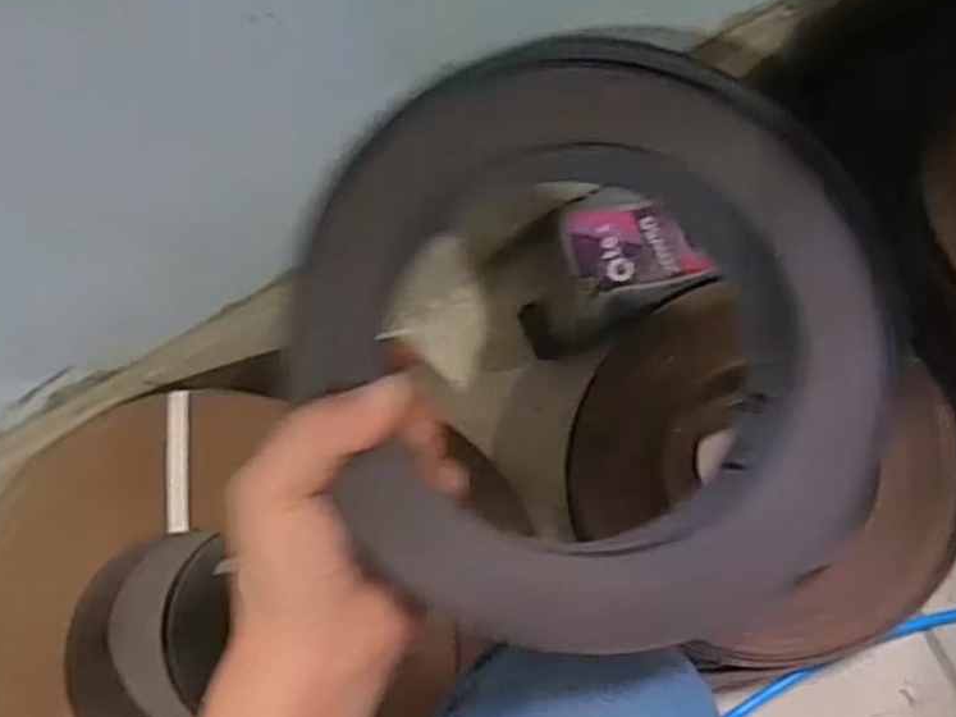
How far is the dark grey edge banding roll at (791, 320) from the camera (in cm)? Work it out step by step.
Edges: (604, 33), (604, 654)
True size ≈ 25.4 cm
Size in pixels = 654 - 33 = 621 px
Focal length ≈ 860 px
Depth = focal length · true size / size in pixels = 860 · 25.4 / 621 = 35.2 cm
